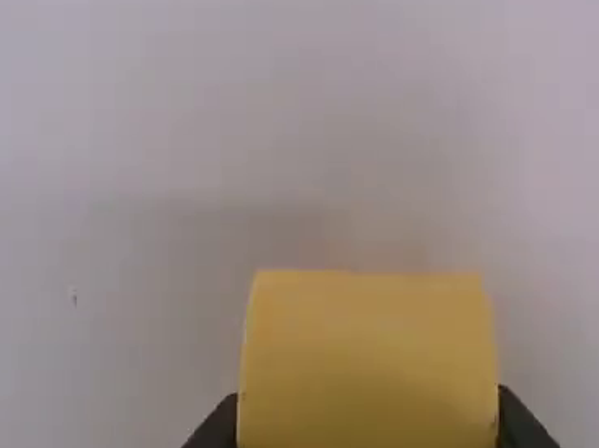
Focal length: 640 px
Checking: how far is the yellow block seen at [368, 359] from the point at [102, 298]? The distance is about 6.2 centimetres.
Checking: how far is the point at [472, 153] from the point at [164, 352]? The distance is about 6.7 centimetres.
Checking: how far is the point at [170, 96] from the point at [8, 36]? The distance is about 3.2 centimetres.
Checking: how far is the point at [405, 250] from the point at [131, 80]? The distance is about 5.8 centimetres.
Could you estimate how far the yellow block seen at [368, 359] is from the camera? The yellow block seen at [368, 359] sits about 8.1 centimetres away.
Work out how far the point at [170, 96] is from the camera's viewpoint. About 11.7 centimetres from the camera.
